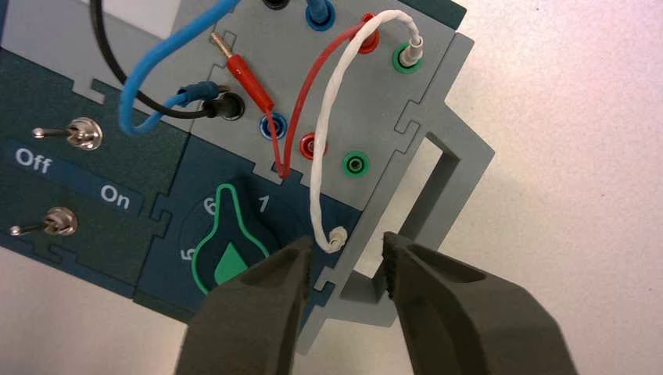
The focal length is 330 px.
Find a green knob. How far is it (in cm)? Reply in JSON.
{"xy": [227, 262], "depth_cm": 16.5}
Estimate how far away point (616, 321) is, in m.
0.286
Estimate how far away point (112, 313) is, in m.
0.303
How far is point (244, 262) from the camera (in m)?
0.165
